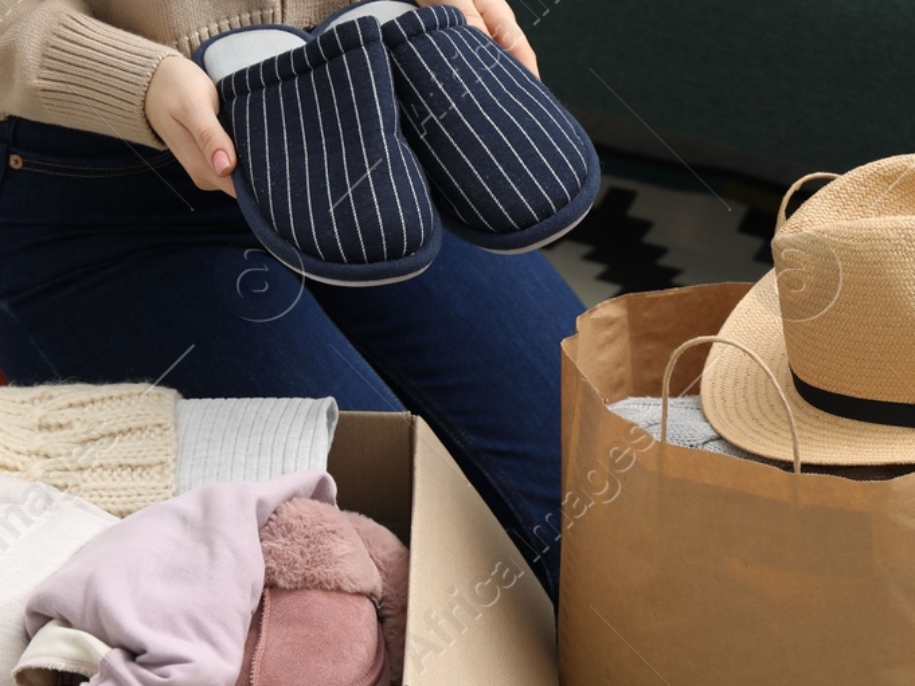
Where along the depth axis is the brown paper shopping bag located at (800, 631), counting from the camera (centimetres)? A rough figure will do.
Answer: About 195cm.
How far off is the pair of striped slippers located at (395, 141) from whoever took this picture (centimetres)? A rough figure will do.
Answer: Maybe 204cm.
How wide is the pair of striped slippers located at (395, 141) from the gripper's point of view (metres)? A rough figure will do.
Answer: Probably around 0.19m.
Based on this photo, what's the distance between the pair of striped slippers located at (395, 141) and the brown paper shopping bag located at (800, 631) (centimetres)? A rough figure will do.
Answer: Straight line: 43cm.
